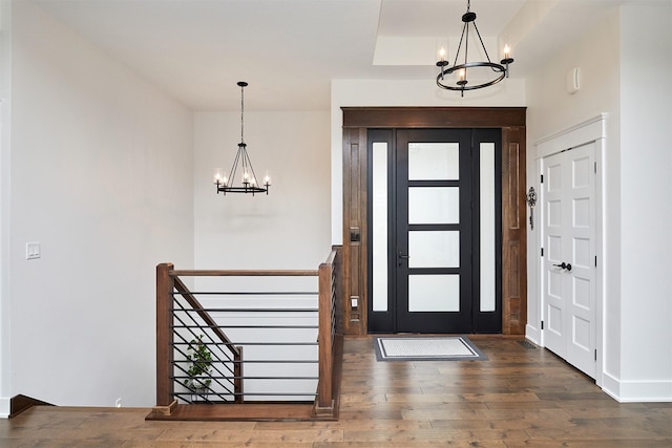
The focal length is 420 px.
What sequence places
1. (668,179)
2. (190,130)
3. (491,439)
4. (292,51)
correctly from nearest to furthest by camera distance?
(491,439)
(668,179)
(292,51)
(190,130)

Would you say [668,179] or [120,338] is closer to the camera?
[668,179]

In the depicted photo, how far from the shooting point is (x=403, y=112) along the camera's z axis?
4672mm

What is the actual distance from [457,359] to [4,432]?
3453 millimetres

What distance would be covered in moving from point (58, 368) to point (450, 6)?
435cm

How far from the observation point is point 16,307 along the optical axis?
2799 millimetres

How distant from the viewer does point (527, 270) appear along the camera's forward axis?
4.66m

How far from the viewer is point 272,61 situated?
4.12m

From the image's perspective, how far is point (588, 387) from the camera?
327cm

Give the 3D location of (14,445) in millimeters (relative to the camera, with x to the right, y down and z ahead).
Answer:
(-1882, 1296, 2447)

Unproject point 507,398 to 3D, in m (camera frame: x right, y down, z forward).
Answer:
(1.26, 1.28, 3.07)

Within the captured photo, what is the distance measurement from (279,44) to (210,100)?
7.04ft

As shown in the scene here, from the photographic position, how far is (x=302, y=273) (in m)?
2.92

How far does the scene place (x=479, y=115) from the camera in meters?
4.67

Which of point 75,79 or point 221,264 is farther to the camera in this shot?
point 221,264

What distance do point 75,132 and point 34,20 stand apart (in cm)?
84

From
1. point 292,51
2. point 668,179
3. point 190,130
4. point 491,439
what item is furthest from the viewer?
point 190,130

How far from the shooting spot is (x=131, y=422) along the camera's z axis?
2.72 meters

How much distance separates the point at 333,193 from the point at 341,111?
3.01ft

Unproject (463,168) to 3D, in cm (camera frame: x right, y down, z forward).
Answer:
(144, -63, 474)

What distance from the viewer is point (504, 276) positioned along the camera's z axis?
471cm

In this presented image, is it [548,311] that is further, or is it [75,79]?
[548,311]

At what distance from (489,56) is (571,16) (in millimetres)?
1148
